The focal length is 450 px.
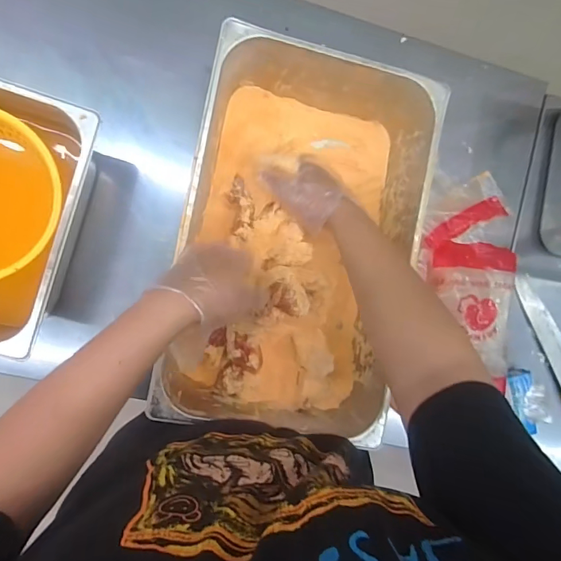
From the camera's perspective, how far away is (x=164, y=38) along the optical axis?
0.713 metres

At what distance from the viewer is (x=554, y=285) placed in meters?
0.826

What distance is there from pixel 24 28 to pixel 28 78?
72mm

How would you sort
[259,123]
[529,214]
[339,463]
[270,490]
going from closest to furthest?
[270,490], [339,463], [259,123], [529,214]

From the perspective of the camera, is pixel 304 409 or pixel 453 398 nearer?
pixel 453 398

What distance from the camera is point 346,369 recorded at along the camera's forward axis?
72.5 centimetres

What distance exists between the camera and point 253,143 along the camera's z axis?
70.2 cm

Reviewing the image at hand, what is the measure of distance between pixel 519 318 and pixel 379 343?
46.2 centimetres

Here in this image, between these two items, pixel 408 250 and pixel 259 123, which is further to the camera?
pixel 259 123

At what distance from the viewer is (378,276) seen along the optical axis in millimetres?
507

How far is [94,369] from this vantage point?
1.336ft

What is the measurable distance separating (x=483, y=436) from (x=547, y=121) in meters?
0.688

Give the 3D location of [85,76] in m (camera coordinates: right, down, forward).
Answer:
(-0.306, -0.320, 0.697)

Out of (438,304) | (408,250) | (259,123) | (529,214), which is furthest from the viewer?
(529,214)

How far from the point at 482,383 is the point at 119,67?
2.225 ft

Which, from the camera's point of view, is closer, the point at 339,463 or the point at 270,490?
the point at 270,490

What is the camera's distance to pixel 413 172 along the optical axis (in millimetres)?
662

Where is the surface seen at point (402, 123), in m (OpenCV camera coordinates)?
(0.187, -0.241, 0.682)

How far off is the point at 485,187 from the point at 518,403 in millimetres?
375

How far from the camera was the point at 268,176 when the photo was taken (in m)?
0.639

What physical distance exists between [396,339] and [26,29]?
0.710 metres

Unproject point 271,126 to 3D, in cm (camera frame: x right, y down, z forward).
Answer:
(-1.4, -24.3, 70.2)

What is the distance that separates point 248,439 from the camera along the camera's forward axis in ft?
1.481
